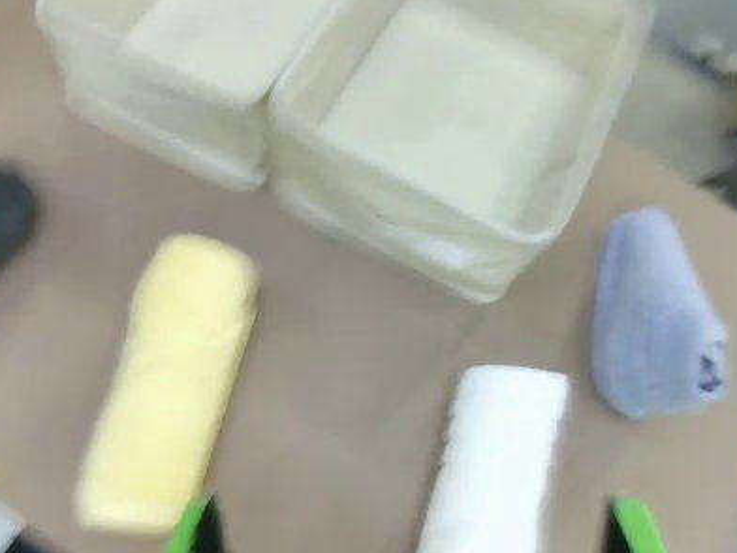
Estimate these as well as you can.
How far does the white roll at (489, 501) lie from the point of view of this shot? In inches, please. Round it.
around 18 inches
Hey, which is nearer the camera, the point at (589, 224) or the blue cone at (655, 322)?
the blue cone at (655, 322)
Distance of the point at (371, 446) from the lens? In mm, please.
around 540 millimetres
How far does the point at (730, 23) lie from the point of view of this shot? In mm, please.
around 1739 millimetres
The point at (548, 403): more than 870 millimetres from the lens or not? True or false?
false
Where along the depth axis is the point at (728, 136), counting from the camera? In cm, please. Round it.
around 181 centimetres
